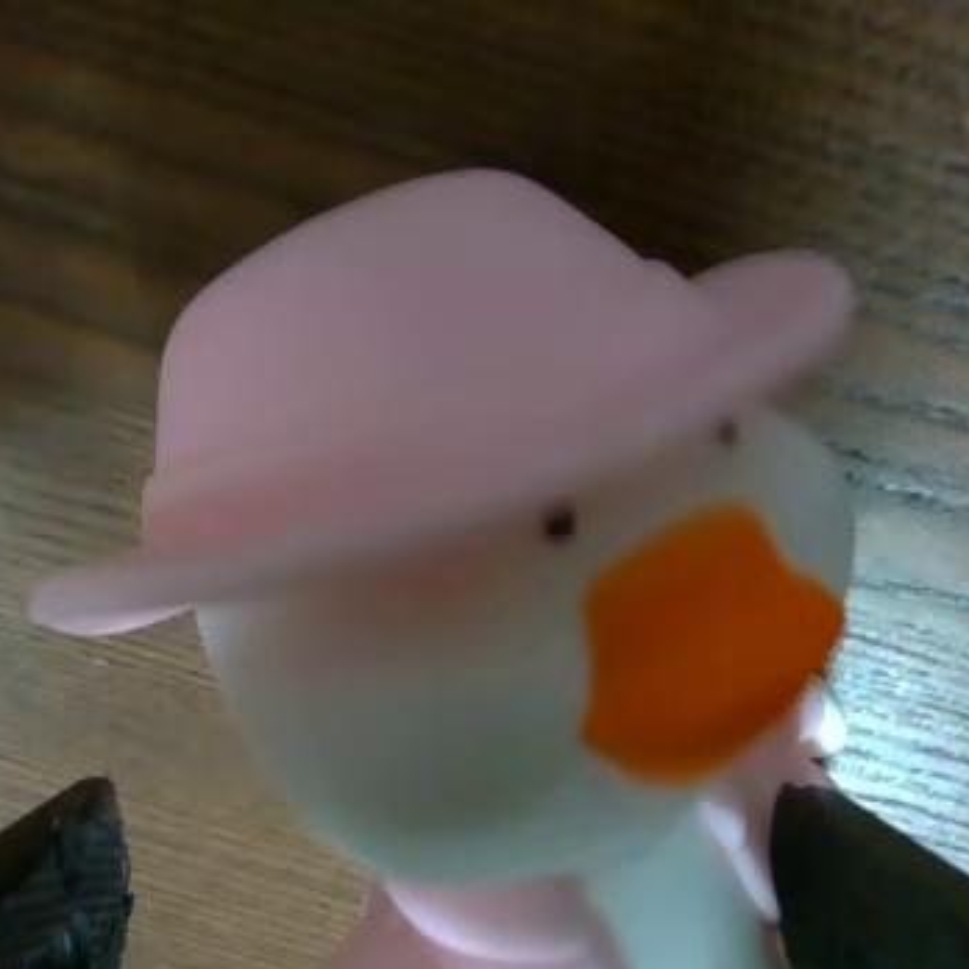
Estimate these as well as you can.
the plush duck seen at (499,530) distance from fingertips - 4 cm.
